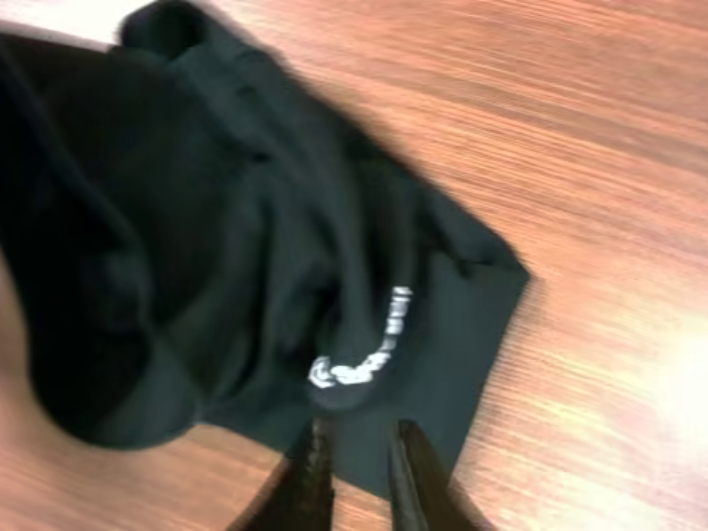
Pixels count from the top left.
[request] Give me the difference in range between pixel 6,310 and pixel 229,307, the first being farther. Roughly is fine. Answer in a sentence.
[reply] The gap is 6 centimetres.
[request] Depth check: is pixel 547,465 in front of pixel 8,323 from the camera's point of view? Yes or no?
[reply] yes
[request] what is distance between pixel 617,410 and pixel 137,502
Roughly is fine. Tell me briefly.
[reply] Just about 29 centimetres.
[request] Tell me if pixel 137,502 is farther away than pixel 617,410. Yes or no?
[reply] yes
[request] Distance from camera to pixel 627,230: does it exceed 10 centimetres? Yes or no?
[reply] yes
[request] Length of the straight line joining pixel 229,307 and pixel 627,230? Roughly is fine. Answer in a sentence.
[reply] They're about 21 centimetres apart.
